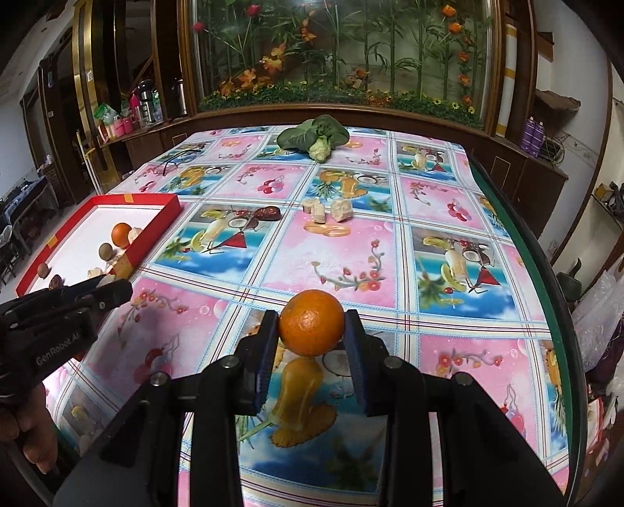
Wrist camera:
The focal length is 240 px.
From the camera, how far is the spot at (330, 180)? [cm] Number only.
36.9
So which is further, the spot at (498, 364) or the spot at (434, 225)?
spot at (434, 225)
Please determine how far apart the spot at (498, 364) and the spot at (233, 77) are. [cm] Number only.
161.5
Give the depth of the spot at (233, 77) relative to the camera. [cm] Number only.
108.2
Can you tell how far the spot at (280, 286) is from the camera? [cm] Number only.
21.9
Tell me the distance from the viewpoint to the spot at (131, 165). [cm] Number only.
162.7
what is distance between the spot at (178, 337) and the spot at (280, 286)
[cm] Number only.
10.5
